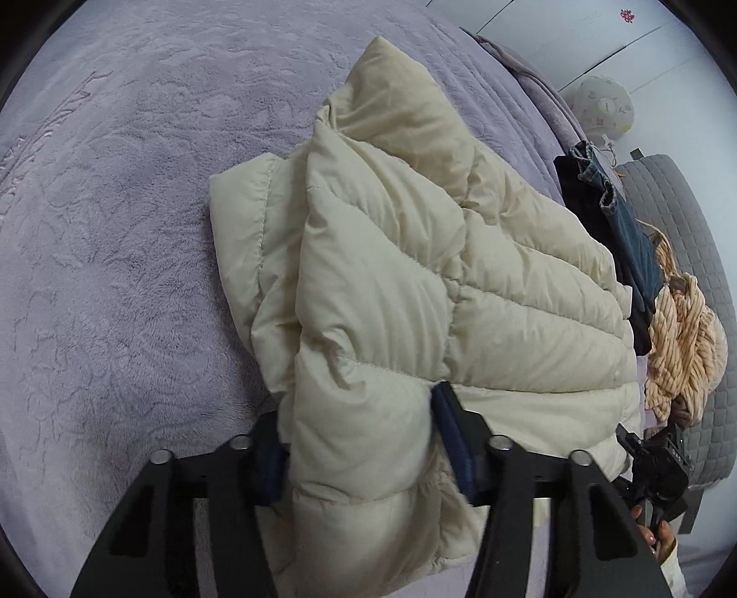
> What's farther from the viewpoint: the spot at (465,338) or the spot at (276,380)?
The spot at (465,338) is more distant.
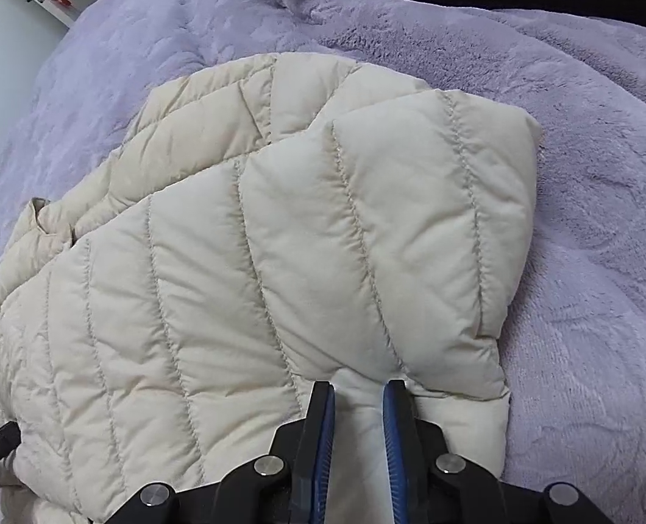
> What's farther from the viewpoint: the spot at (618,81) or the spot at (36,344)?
The spot at (36,344) is more distant.
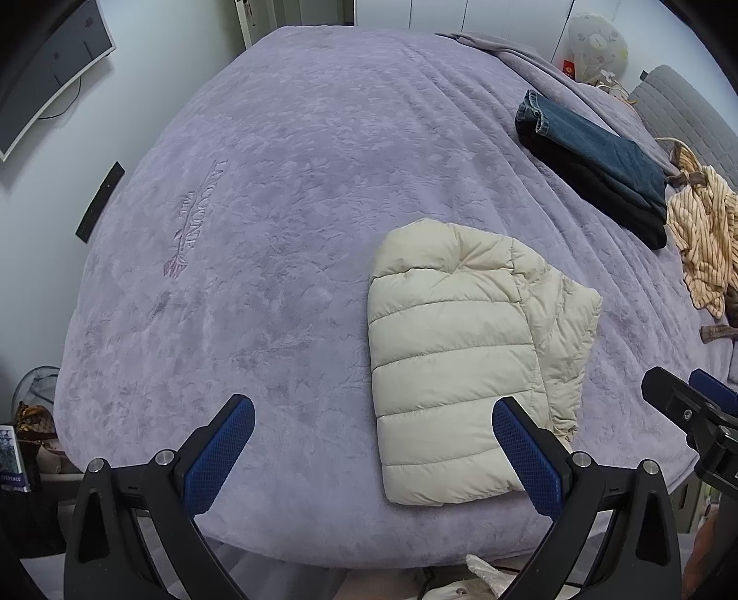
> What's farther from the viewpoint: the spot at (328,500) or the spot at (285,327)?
The spot at (285,327) is more distant.
